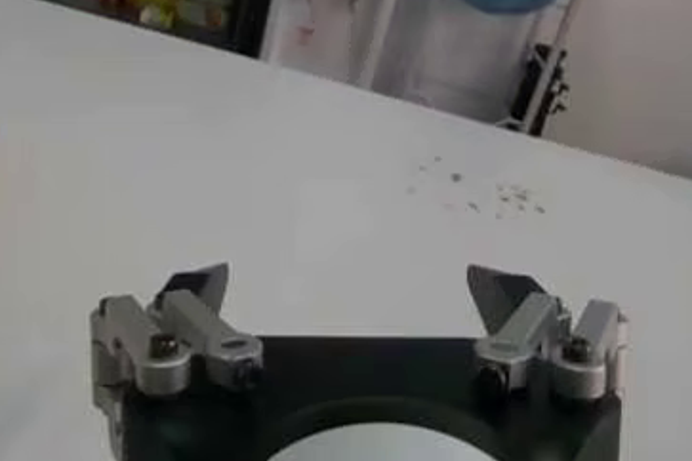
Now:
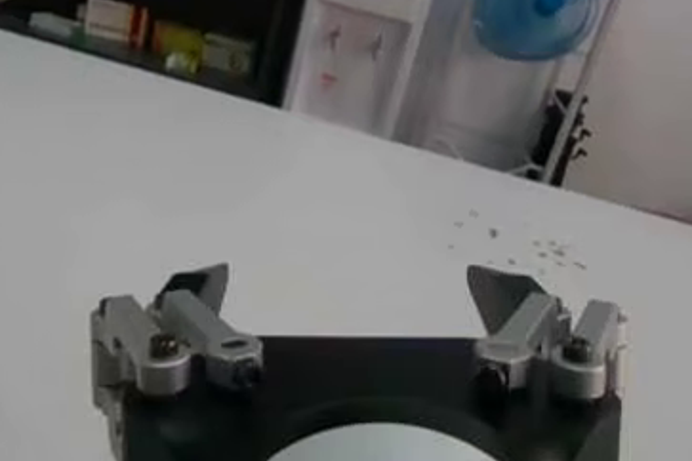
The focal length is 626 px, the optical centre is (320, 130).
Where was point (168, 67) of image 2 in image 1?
[143, 22]
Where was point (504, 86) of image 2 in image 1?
[482, 40]
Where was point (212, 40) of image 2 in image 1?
out of view
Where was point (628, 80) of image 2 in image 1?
[607, 34]
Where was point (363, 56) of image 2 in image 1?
[340, 9]
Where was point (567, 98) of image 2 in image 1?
[545, 52]
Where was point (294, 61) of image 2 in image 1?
[270, 15]
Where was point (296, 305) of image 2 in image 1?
[246, 248]
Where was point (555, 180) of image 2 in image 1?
[534, 131]
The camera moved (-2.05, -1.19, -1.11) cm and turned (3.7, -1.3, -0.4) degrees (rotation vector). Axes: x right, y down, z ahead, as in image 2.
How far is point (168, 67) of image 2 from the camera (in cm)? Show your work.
In image 1: (143, 22)
Lens distortion: small
Corrected for the turn = (143, 22) rotated by (-3.7, 1.3, 0.4) degrees = (160, 63)
Disparity in x = 160 − 168 = -8 px, too small to triangulate
Depth by eye ≈ 175.4 cm
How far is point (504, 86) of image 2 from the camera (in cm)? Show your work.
In image 1: (482, 40)
Lens distortion: small
Corrected for the turn = (482, 40) rotated by (-3.7, 1.3, 0.4) degrees = (497, 82)
Disparity in x = 497 − 504 = -7 px, too small to triangulate
Depth by eye ≈ 195.1 cm
